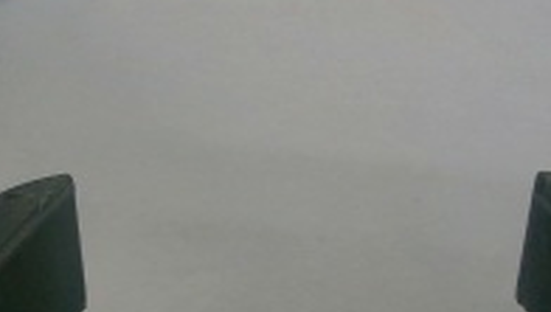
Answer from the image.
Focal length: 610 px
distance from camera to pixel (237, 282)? 16.0cm
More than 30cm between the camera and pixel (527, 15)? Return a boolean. false
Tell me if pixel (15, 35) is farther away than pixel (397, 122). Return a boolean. true
